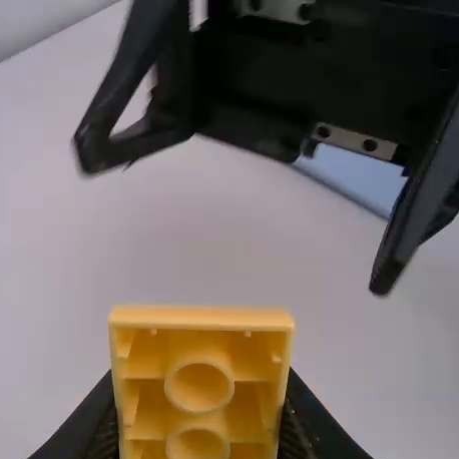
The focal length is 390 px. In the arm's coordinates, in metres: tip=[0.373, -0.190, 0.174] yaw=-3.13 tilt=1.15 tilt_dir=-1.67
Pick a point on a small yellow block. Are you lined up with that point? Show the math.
Small yellow block: pixel (199, 373)
Where the gripper would land, going straight down: (198, 386)
Gap right in the image ≈ -0.004 m
Gap up in the image ≈ -0.003 m
Image right, in the arm's axes = (cos(yaw), sin(yaw)) = (cos(-3.13), sin(-3.13)) = (-1.000, -0.012)
Image up, in the arm's axes = (-sin(yaw), cos(yaw)) = (0.012, -1.000)
Move = gap right · image right + gap up · image up = -0.004 · (-1.000, -0.012) + (-0.003) · (0.012, -1.000) = (0.004, 0.003) m
New position = tip + move = (0.373, -0.190) + (0.004, 0.003) = (0.377, -0.187) m
Distance to move = √(0.004² + 0.003²) = 0.005 m
Lined up (within 0.02 m)? 0.005 < 0.02, so yes
